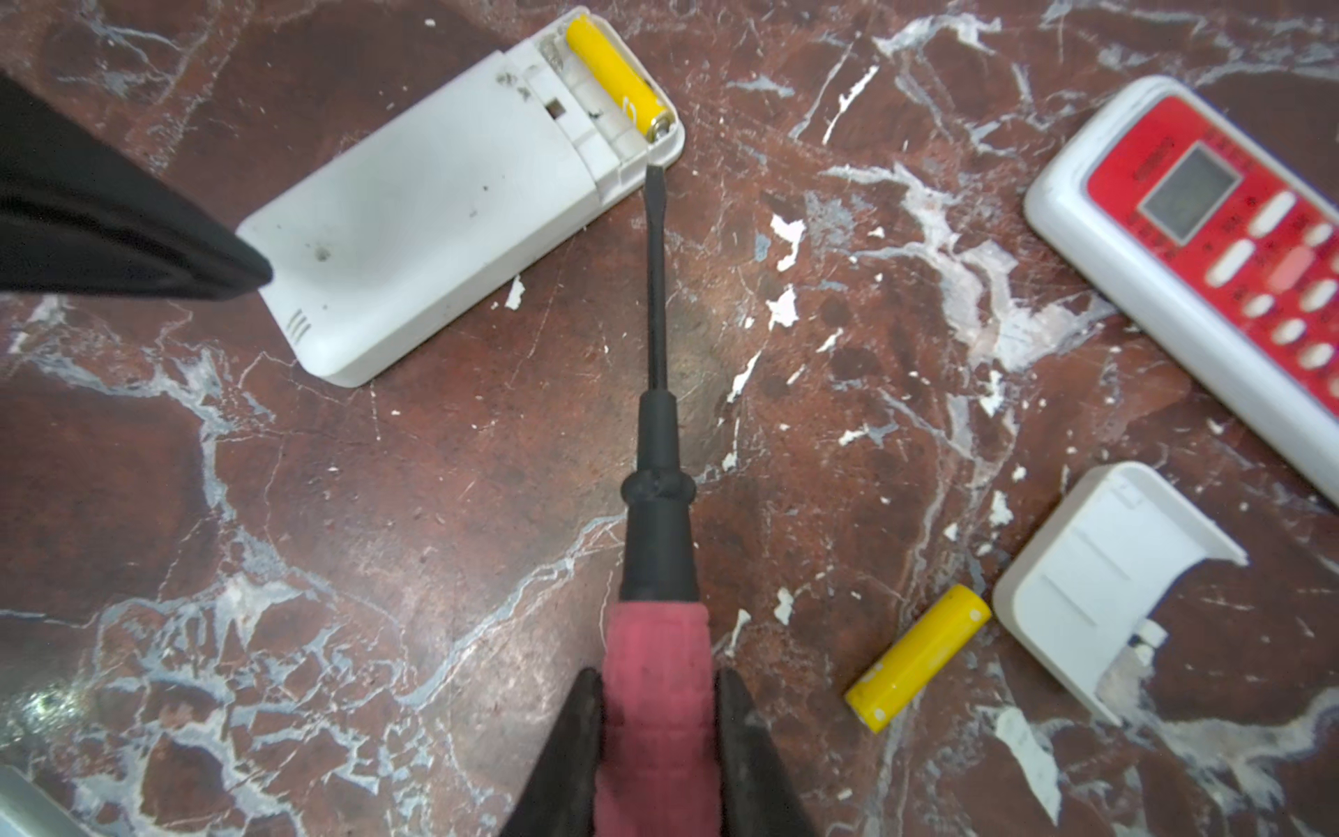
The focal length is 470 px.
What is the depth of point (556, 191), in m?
0.136
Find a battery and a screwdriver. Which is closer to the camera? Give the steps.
Battery: pixel (955, 617), depth ~ 12.4 cm
Screwdriver: pixel (657, 777), depth ~ 7.4 cm
Compare the depths: 7.4 < 12.4
Answer: screwdriver
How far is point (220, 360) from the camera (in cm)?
14.7
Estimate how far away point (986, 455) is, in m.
0.139
